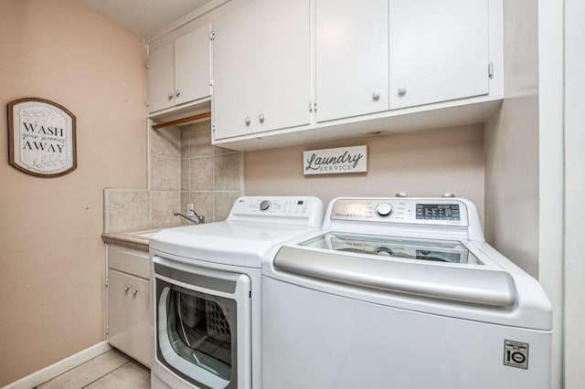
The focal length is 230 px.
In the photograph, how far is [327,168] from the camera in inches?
60.9

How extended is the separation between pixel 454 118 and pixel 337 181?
700 mm

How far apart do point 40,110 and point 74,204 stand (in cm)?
60

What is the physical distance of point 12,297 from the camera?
1341mm

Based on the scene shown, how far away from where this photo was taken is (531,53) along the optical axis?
641 millimetres

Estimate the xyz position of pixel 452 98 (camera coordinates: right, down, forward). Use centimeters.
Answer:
(64, -39, 94)

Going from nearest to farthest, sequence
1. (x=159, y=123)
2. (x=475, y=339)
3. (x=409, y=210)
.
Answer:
(x=475, y=339), (x=409, y=210), (x=159, y=123)

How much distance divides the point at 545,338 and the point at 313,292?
49cm

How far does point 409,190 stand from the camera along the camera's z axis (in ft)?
4.38

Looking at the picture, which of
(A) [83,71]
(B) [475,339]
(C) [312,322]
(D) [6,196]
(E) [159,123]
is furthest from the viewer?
(E) [159,123]

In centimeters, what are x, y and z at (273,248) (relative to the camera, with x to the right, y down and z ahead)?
(-7, 20, 84)

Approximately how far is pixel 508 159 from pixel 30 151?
242 centimetres

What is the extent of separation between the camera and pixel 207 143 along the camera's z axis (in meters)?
2.09

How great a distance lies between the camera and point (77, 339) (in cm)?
157

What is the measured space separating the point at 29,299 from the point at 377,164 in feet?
7.39

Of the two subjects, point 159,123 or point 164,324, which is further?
point 159,123

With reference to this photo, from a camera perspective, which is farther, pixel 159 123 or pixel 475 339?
pixel 159 123

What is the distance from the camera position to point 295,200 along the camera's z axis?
4.58 feet

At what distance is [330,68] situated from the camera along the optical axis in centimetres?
117

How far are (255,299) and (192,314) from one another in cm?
54

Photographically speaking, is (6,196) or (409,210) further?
(6,196)

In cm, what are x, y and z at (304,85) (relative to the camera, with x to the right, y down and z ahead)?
(7, -59, 125)

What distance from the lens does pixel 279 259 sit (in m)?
0.76
